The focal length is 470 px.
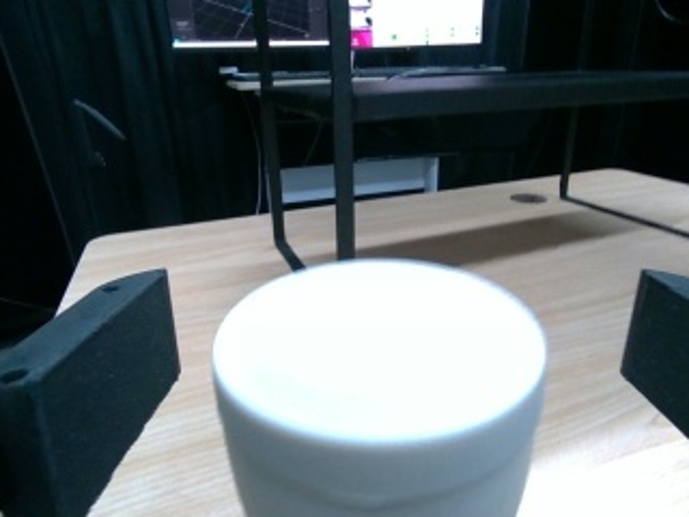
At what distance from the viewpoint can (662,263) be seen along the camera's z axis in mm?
485

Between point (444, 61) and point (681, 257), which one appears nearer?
point (681, 257)

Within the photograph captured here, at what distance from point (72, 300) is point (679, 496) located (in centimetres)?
47.0

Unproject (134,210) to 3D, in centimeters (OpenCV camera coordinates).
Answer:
(-91.8, -21.2, 205.4)

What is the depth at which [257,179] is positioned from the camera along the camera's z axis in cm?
216.5

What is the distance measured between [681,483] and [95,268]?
0.523 m

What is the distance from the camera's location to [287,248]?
21.19 inches

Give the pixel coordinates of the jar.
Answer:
[380,378]

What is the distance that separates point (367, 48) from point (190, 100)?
2.517 feet

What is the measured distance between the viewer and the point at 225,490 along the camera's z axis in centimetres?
24.0

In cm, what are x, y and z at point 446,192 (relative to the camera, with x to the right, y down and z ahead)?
(16.5, -10.6, 75.4)

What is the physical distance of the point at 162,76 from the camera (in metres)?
1.900

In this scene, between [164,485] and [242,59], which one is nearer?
[164,485]

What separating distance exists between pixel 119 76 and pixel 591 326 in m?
2.002

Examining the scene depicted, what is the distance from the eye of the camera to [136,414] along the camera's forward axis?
81 mm

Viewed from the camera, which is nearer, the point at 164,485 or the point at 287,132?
the point at 164,485

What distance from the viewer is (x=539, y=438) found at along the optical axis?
26.7 cm

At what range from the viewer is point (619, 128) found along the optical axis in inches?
51.47
